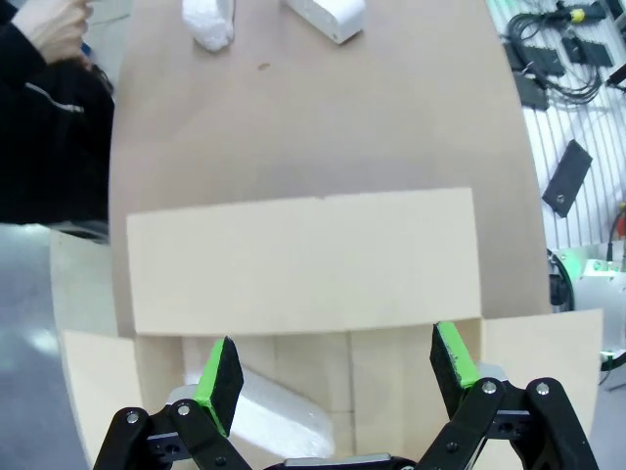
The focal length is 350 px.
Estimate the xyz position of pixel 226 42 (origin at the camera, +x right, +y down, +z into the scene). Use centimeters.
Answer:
(-12.1, -27.6, 43.7)

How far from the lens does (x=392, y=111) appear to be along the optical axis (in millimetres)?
428

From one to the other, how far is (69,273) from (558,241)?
6.037 feet

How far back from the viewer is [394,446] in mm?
395

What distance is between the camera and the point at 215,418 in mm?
102

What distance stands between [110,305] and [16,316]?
2.556 feet

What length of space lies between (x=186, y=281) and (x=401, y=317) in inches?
8.02

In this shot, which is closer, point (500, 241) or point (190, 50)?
point (500, 241)

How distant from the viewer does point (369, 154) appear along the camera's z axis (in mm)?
427

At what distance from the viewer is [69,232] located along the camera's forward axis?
3.634 ft

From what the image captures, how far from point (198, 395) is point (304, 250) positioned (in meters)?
0.217

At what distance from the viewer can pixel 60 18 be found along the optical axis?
25.7cm

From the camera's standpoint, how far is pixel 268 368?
0.414 meters

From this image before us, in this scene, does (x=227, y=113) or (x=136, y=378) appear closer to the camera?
(x=136, y=378)

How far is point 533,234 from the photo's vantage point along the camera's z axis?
40.4 cm

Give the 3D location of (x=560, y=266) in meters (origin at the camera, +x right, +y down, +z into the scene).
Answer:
(0.434, 0.050, 0.511)

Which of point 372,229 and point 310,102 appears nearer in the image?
point 372,229

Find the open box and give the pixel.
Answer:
[302,260]
